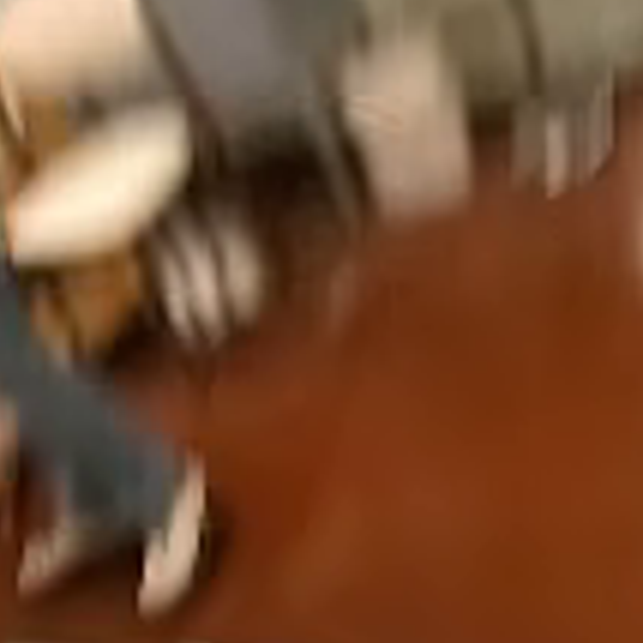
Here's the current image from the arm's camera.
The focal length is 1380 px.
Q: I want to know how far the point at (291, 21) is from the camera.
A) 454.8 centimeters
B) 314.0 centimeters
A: B
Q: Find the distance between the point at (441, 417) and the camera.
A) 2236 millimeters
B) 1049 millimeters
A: A
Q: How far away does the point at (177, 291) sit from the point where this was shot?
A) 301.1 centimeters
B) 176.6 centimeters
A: A
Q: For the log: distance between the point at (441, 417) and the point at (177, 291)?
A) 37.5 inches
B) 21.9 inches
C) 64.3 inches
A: A
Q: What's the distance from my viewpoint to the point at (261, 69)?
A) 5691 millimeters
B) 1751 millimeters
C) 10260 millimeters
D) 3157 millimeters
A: D
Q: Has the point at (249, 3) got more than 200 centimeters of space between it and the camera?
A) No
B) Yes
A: B
